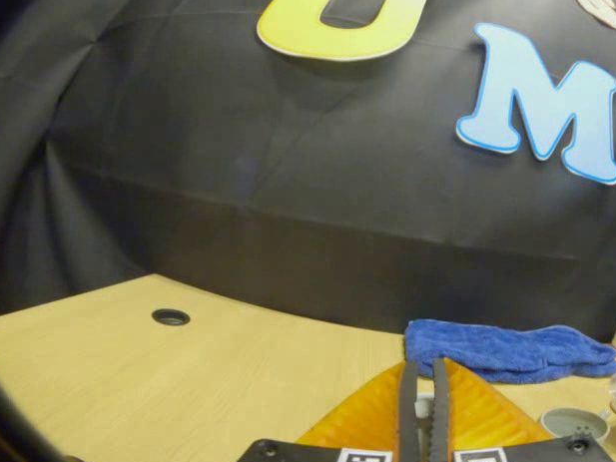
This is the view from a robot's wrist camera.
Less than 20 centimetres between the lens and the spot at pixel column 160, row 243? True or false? false
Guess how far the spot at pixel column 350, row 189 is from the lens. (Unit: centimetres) 50.0 centimetres
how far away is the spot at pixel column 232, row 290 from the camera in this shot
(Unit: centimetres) 55.5 centimetres
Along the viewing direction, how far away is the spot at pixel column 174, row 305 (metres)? 0.466 metres
